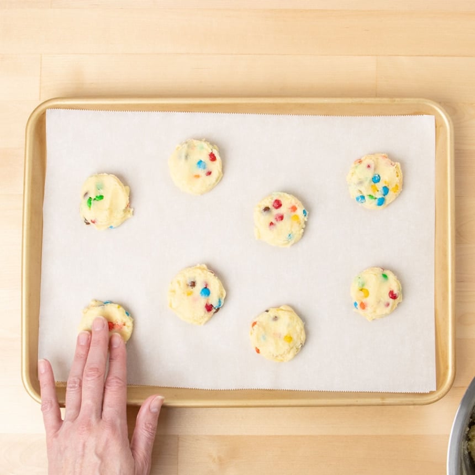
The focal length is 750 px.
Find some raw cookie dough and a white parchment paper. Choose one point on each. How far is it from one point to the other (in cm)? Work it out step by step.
Raw cookie dough: pixel (196, 294), depth ≈ 77.8 cm
White parchment paper: pixel (237, 250), depth ≈ 79.5 cm
Difference across the image ≈ 6.3 cm
Depth difference = 79.5 - 77.8 = 1.7 cm
Distance = √(difference across the image² + depth difference²) = √(6.3² + 1.7²) = 6.5 cm
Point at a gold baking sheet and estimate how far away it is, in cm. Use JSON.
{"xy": [253, 107], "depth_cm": 79.2}
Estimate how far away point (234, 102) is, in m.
0.79
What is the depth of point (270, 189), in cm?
79.9
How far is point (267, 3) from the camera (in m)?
0.83
